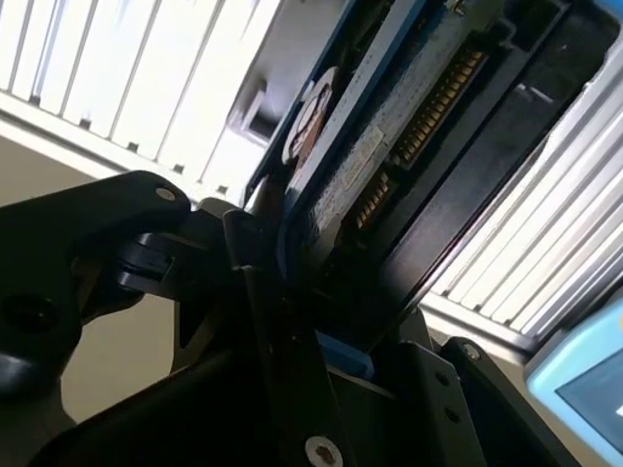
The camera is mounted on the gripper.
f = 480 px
what's the real distance pixel (400, 255) to pixel (494, 109)
Answer in inches. Reply in plain English. -> Between pixel (400, 255) and pixel (494, 109), the distance is 1.4 inches.
Estimate the distance from the camera to pixel (414, 68). Answer in inches. Reply in plain English. -> From the viewpoint of this photo, pixel (414, 68) is 4.4 inches away.
Quick one: depth of pixel (95, 280) (inches)? Reply in plain English. -> Pixel (95, 280) sits 3.7 inches from the camera.
Could you work out the distance between pixel (414, 68) and pixel (24, 120) (inches)? Reply in plain English. -> As the crow flies, pixel (414, 68) to pixel (24, 120) is 14.6 inches.
Determine whether pixel (400, 255) is positioned at a distance of less than 3 inches from the camera. Write 1 for yes and 0 for no. -> 0
Pixel (24, 120) and pixel (609, 300): which is further from the camera? Reply in plain English. -> Of the pair pixel (24, 120) and pixel (609, 300), the one farther out is pixel (609, 300).
